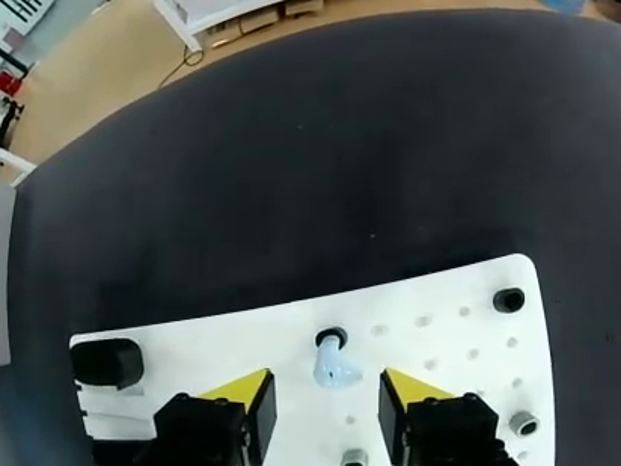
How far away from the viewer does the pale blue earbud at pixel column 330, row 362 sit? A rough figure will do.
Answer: 103 millimeters
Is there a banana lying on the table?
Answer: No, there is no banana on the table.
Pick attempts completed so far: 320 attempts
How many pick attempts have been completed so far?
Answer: So far, 320 attempts have been completed.
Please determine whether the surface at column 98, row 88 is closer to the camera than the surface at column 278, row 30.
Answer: no
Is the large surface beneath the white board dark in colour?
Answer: Yes, it is
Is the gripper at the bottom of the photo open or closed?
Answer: Open
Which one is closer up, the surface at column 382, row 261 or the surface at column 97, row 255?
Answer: the surface at column 382, row 261
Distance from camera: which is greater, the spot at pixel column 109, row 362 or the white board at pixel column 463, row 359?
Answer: the spot at pixel column 109, row 362
